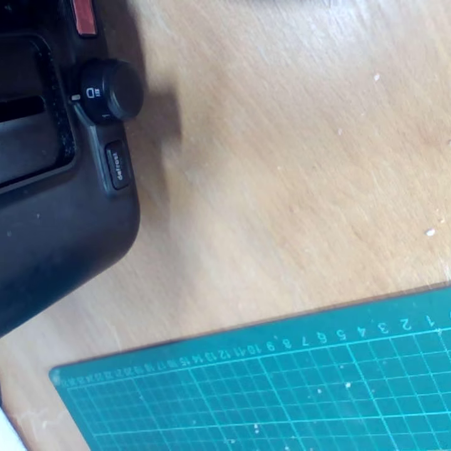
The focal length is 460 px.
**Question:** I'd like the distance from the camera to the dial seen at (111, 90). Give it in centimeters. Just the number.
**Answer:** 25.9

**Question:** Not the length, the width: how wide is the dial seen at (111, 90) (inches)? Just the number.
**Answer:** 1.5

